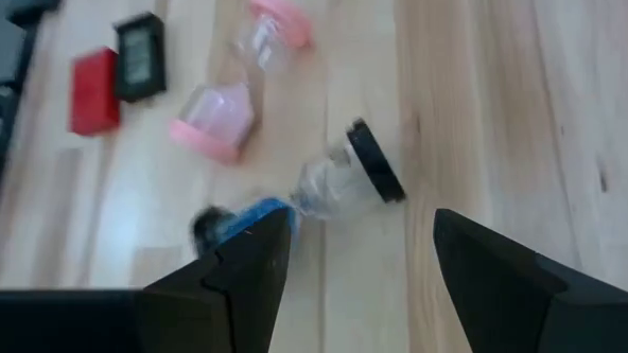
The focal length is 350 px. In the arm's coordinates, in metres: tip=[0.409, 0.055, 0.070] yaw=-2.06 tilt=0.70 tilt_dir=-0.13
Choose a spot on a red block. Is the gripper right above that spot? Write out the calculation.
Red block: at (94, 106)
Where the gripper would land: (392, 238)
Error right in the image ~ -0.207 m
Error up in the image ~ 0.095 m
Image right, in the arm's axes = (cos(yaw), sin(yaw)) = (cos(-2.06), sin(-2.06)) = (-0.470, -0.883)
Image up, in the arm's axes = (-sin(yaw), cos(yaw)) = (0.883, -0.470)
Move = error right * image right + error up * image up = -0.207 * (-0.470, -0.883) + 0.095 * (0.883, -0.470) = (0.181, 0.138) m
Target = tip + move = (0.409, 0.055) + (0.181, 0.138) = (0.590, 0.193) m
Length of the move = sqrt(0.181**2 + 0.138**2) = 0.228 m
Lined up (within 0.02 m)? 0.228 >= 0.02, so no
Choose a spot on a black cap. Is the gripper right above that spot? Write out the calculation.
Black cap: at (376, 161)
Where the gripper would land: (392, 238)
Error right in the image ~ -0.001 m
Error up in the image ~ 0.030 m
Image right, in the arm's axes = (cos(yaw), sin(yaw)) = (cos(-2.06), sin(-2.06)) = (-0.470, -0.883)
Image up, in the arm's axes = (-sin(yaw), cos(yaw)) = (0.883, -0.470)
Move = error right * image right + error up * image up = -0.001 * (-0.470, -0.883) + 0.030 * (0.883, -0.470) = (0.027, -0.013) m
Target = tip + move = (0.409, 0.055) + (0.027, -0.013) = (0.436, 0.042) m
Length of the move = sqrt(0.027**2 + (-0.013)**2) = 0.030 m
Lined up (within 0.02 m)? 0.030 >= 0.02, so no
